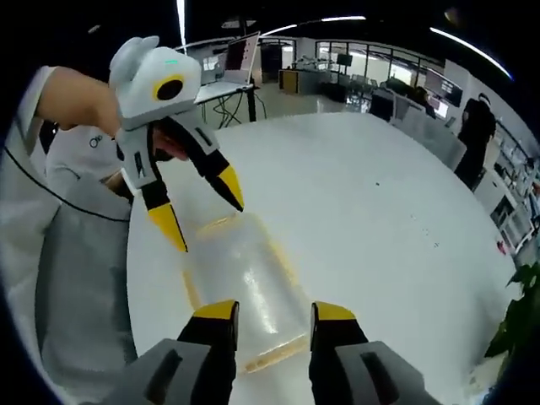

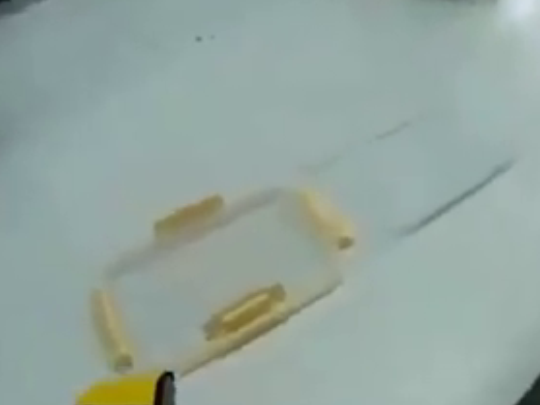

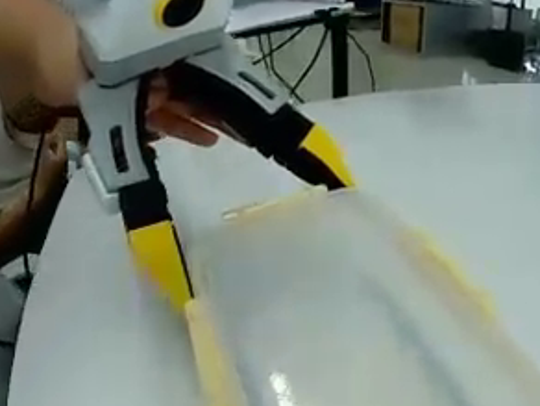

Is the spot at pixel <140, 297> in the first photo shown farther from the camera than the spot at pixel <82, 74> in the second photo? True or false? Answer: False
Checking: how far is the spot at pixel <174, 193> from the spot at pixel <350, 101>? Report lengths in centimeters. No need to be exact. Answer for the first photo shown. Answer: 552
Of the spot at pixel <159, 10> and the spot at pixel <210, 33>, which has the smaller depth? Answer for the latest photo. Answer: spot at pixel <159, 10>
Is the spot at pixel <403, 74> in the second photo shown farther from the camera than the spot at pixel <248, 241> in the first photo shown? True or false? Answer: True
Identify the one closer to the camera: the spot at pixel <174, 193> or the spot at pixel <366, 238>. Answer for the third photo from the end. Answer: spot at pixel <366, 238>
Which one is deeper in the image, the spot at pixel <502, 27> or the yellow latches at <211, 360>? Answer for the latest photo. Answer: spot at pixel <502, 27>
